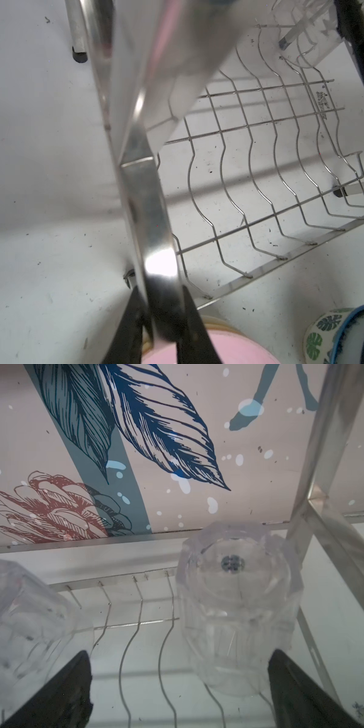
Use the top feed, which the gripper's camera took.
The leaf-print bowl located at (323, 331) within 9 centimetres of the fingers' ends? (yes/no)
no

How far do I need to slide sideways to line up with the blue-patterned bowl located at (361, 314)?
19.3 centimetres right.

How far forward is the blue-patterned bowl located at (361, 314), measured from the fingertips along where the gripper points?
About 5.5 centimetres.

